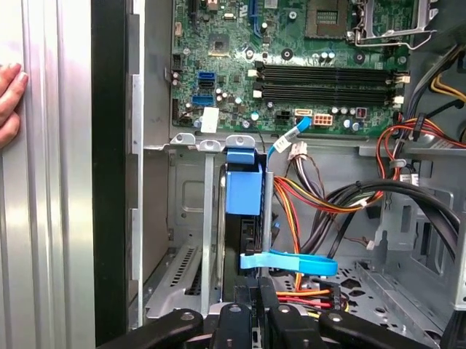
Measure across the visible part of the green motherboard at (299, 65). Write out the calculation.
Physical size: about 24.2 cm
Edges: (172, 62), (405, 69)
Size in the image = sqrt((405 - 172)^2 + (69 - 62)^2) = 233 px
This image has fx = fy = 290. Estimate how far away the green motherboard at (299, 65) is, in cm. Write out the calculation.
Distance = focal length * physical size / size in the image = 290 * 24.2 / 233 = 30.1 cm
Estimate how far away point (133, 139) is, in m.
0.16
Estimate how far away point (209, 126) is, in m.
0.25
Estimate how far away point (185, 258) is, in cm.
29.2
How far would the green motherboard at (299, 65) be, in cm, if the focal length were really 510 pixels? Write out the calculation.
Distance = focal length * physical size / size in the image = 510 * 24.2 / 233 = 53.0 cm
